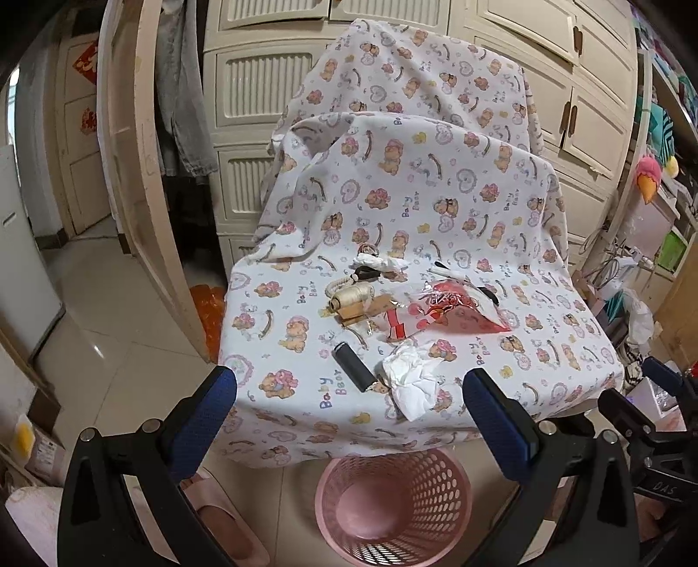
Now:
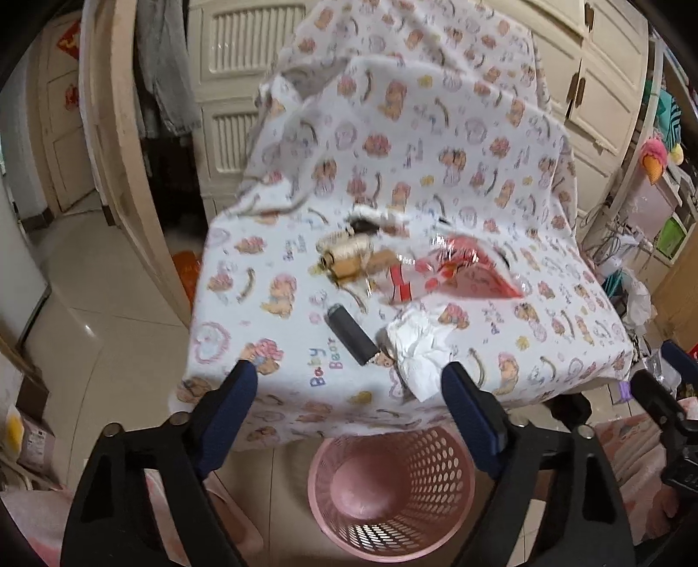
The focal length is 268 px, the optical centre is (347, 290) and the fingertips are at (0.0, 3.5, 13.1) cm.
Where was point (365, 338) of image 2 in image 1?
[365, 370]
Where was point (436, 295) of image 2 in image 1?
[428, 333]
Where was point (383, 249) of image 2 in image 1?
[382, 294]
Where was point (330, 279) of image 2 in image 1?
[337, 320]
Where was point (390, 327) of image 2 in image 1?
[385, 361]
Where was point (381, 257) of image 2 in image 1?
[379, 302]
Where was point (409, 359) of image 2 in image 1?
[401, 387]
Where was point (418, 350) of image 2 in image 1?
[408, 379]
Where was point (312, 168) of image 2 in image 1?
[321, 220]
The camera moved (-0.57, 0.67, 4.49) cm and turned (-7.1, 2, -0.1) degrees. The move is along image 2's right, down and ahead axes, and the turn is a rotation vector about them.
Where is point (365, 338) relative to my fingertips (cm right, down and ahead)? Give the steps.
In image 1: (365, 370)
Lens distortion: small
With the camera's turn undone = (365, 370) rotated by (7.1, -2, 0.1) degrees = (355, 335)
Disparity in x = 355 - 365 = -10 px
Pixels from centre = 355 - 347 = 8 px
Depth = (focal length × move right - pixels from centre × move ahead) / disparity = (268 × (-0.57) - 8 × 4.49) / (-10) = (-152.76 - 35.92) / (-10) = -188.68 / (-10) = 18.9 cm
Right of the camera = (x - centre x) × depth / focal length = (365 - 347) × 18.9 / 268 = 1.3 cm
Down from the camera = (y - centre y) × depth / focal length = (338 - 290) × 18.9 / 268 = 3.4 cm
Offset = (right, down, depth) - fingertips = (1.3, 3.4, 18.9) - (0.0, 3.5, 13.1) = (1.3, -0.1, 5.8) cm
Between the fingers? no
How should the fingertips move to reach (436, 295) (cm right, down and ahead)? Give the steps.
In image 1: (428, 333)
Lens distortion: small
With the camera's turn undone = (428, 333) rotated by (7.1, -2, 0.1) degrees = (417, 299)
Disparity in x = 417 - 436 = -19 px
Pixels from centre = 417 - 347 = 70 px
Depth = (focal length × move right - pixels from centre × move ahead) / disparity = (268 × (-0.57) - 70 × 4.49) / (-19) = (-152.76 - 314.3) / (-19) = -467.06 / (-19) = 24.6 cm
Right of the camera ≈ 8.5 cm
Down from the camera ≈ 0.5 cm
Offset = (right, down, depth) - fingertips = (8.5, 0.5, 24.6) - (0.0, 3.5, 13.1) = (8.5, -3.0, 11.5) cm
Between the fingers? no
